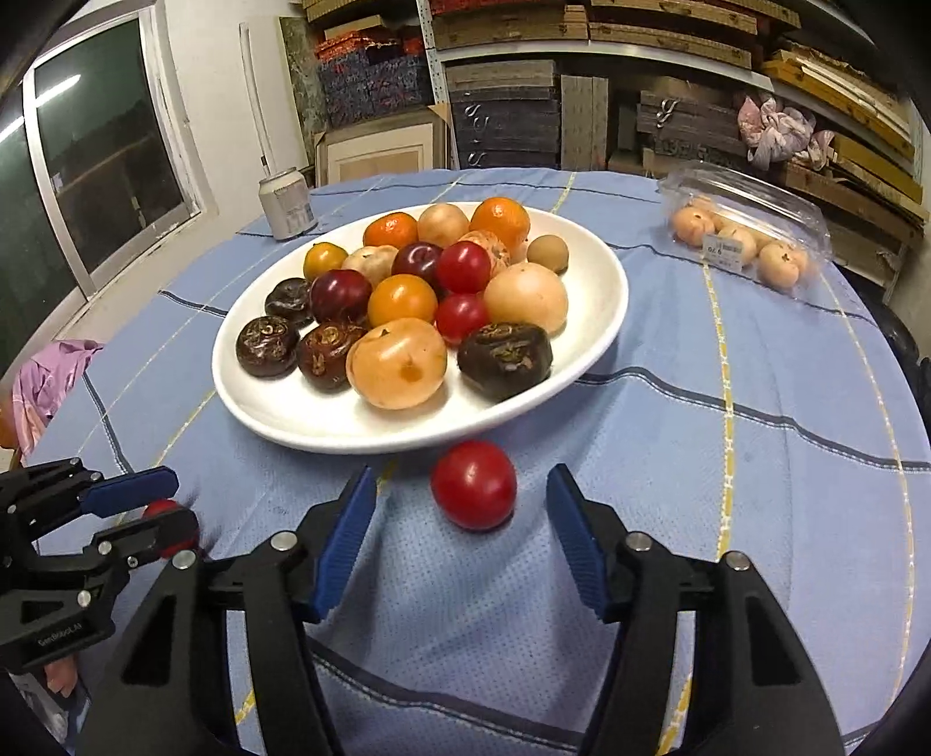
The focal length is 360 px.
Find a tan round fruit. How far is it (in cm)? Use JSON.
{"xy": [528, 292], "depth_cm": 17.5}
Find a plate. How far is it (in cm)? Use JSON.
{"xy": [283, 410], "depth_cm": 17.3}
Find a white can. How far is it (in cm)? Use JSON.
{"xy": [283, 192], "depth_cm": 36.0}
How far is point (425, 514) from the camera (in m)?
0.139
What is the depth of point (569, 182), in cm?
40.4
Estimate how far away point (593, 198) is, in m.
0.363
